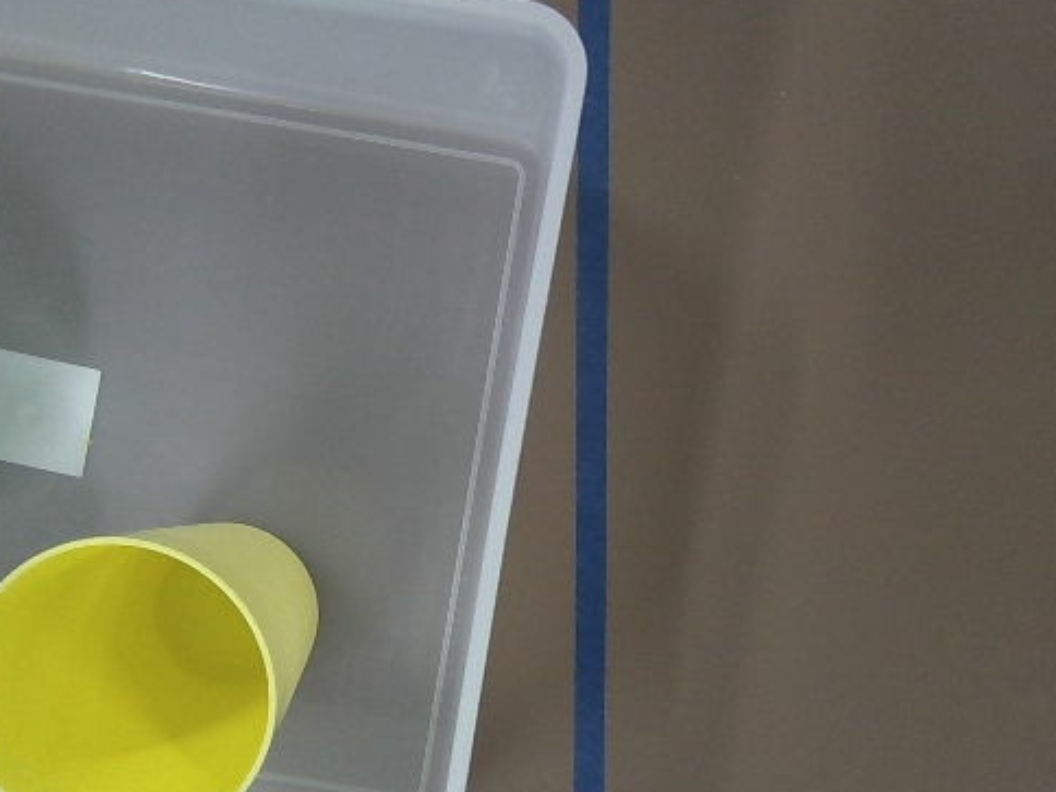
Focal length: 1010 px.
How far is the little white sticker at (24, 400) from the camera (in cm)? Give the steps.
Real span ≈ 3.4 cm
Endpoints: (11, 461), (34, 356)
Span in the image = √((34 - 11)² + (461 - 356)²) = 107 px
Distance from the camera = focal length · real span / span in the image = 1010 · 3.4 / 107 = 32.1 cm
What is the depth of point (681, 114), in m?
0.314
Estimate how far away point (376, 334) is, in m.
0.319
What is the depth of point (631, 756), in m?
0.328
